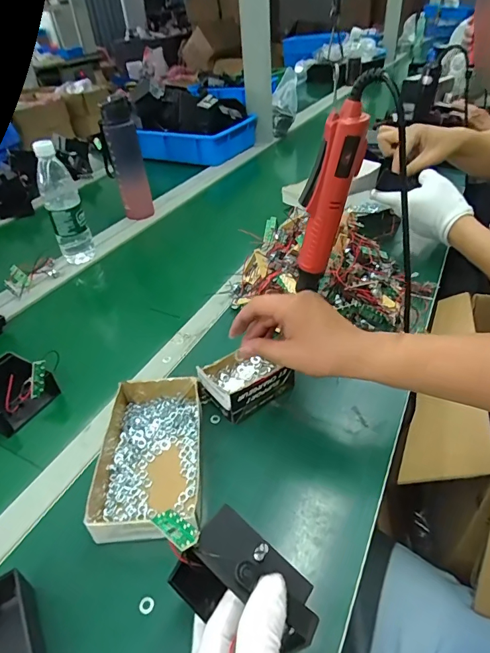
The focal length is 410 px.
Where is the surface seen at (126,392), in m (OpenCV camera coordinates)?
(-0.146, 0.081, 0.506)

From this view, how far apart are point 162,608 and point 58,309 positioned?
1.985 ft

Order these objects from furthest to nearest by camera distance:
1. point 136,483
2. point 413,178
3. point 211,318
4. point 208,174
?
point 208,174 → point 413,178 → point 211,318 → point 136,483

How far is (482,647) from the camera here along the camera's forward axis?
0.438 metres

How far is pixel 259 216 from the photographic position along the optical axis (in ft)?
4.898

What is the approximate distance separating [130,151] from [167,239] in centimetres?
38.9

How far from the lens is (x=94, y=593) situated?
362mm

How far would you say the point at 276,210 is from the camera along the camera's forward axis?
150.1cm

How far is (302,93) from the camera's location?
222.8 centimetres

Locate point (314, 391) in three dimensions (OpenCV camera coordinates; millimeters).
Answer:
(90, 83, 531)

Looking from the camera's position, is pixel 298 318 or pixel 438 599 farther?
pixel 438 599

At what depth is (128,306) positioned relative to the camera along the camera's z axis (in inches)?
40.92

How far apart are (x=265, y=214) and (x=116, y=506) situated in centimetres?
125.7

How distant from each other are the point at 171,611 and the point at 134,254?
94.1 cm

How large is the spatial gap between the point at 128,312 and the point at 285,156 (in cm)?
86.1

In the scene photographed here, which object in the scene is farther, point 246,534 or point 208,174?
point 208,174

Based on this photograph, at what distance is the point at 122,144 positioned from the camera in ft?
2.871

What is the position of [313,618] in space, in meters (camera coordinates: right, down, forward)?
(0.043, 0.182, 0.255)

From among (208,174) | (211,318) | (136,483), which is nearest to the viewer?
(136,483)

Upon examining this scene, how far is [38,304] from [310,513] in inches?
23.89

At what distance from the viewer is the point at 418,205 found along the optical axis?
2.298 ft

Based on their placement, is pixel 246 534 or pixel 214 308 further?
pixel 214 308

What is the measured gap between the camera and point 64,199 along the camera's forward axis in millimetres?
776
